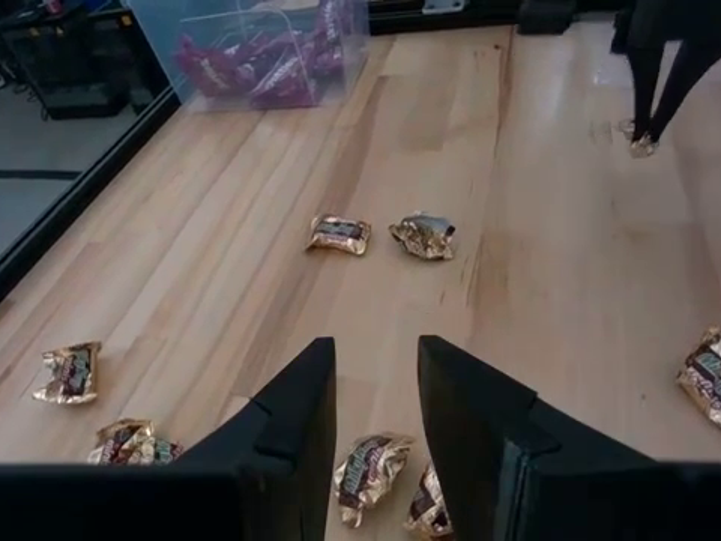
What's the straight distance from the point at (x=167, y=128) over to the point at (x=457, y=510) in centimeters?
Roughly 58.3 cm in a straight line.

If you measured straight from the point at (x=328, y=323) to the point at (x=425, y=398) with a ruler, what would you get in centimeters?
Estimated: 23.2 cm.

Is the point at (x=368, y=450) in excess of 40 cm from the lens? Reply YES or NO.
NO.

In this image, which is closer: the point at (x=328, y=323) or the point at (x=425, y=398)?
The point at (x=425, y=398).

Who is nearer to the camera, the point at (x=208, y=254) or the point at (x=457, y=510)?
It looks like the point at (x=457, y=510) is nearer.

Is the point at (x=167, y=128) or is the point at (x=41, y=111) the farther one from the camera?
The point at (x=41, y=111) is more distant.

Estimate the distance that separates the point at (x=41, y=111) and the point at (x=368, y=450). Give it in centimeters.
Best guess: 340.9 cm.

